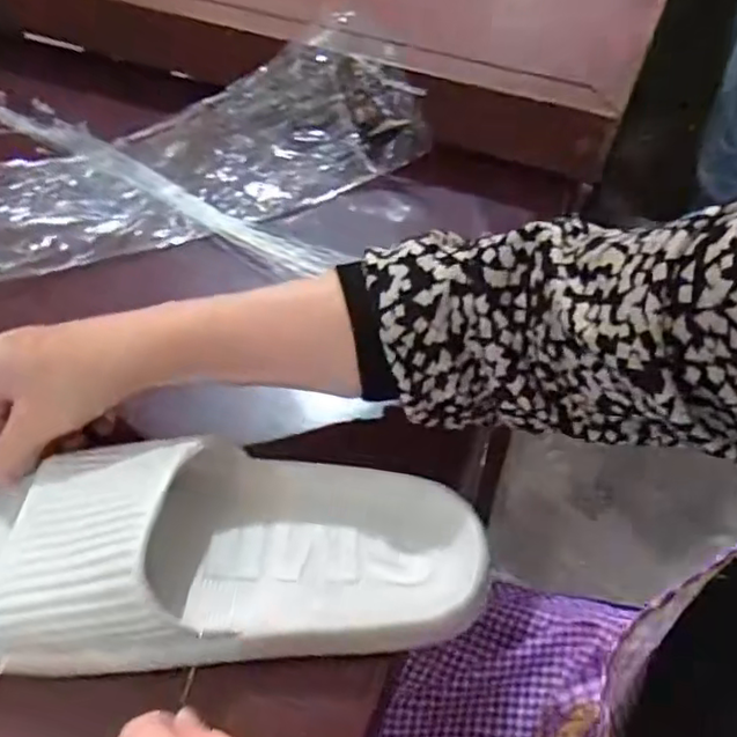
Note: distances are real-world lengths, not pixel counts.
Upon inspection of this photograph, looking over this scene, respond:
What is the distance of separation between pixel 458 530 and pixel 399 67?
0.382 m

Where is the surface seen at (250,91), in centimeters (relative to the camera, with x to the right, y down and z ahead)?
(-10.1, -23.6, 60.4)

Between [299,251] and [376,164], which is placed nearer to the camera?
[299,251]

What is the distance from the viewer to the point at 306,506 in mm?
403

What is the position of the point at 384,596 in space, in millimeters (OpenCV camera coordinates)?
(8, 114, 374)

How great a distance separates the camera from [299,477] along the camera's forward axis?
409mm

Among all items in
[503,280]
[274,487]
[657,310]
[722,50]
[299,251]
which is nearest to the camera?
[657,310]

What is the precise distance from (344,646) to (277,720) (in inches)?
1.85

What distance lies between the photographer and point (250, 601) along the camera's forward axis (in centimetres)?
37.0

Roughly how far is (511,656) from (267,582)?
259 mm

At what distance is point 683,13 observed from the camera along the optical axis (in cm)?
116.4

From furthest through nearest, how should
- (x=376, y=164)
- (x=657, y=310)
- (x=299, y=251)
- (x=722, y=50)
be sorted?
(x=722, y=50) > (x=376, y=164) > (x=299, y=251) > (x=657, y=310)

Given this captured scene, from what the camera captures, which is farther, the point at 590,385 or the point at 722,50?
the point at 722,50

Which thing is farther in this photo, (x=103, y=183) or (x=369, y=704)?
(x=103, y=183)

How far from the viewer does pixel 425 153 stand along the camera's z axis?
1.942 feet

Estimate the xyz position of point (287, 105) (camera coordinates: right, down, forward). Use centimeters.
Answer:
(-6.9, -22.3, 60.1)

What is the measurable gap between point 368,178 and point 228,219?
12.2cm

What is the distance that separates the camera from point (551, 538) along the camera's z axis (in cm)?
120.6

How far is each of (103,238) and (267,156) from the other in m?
0.153

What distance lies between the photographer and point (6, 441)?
1.293ft

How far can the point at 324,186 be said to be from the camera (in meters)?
0.600

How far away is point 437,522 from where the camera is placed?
392 mm

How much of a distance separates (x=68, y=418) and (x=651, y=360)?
28.8 cm
